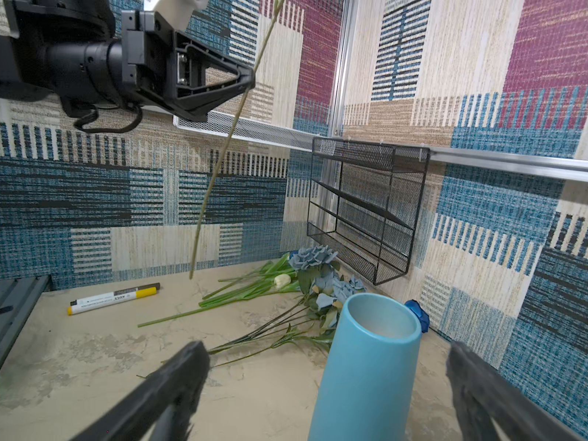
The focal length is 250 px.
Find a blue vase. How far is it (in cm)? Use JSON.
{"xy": [363, 403], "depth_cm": 20.3}
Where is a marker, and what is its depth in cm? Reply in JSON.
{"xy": [93, 302], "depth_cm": 48.7}
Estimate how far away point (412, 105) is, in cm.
64.6
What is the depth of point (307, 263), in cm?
50.4
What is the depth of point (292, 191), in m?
0.871
